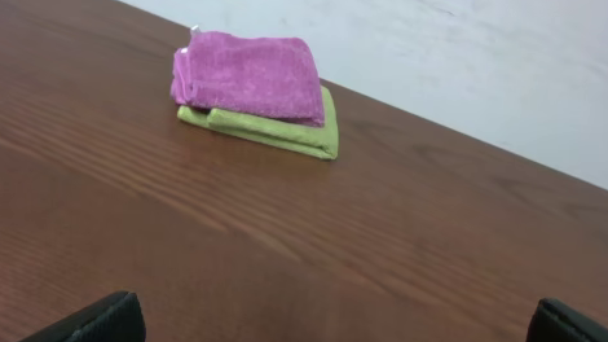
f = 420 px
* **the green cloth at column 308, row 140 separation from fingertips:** 35 cm
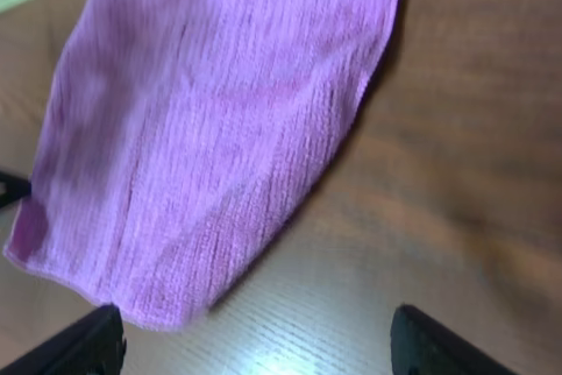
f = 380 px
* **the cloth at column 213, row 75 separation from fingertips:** 19 cm
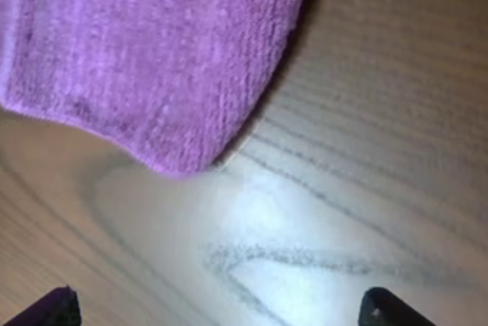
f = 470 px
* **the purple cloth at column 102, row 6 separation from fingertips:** 19 cm
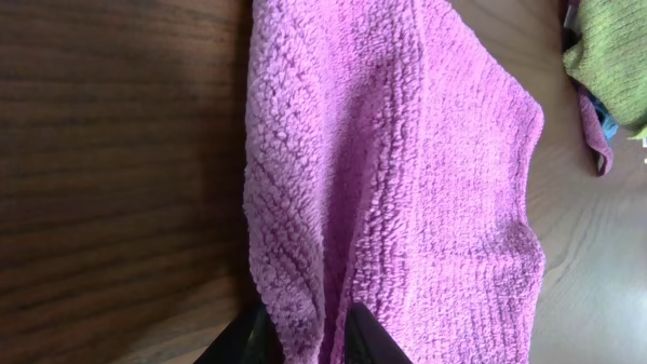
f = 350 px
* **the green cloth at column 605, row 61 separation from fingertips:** 42 cm
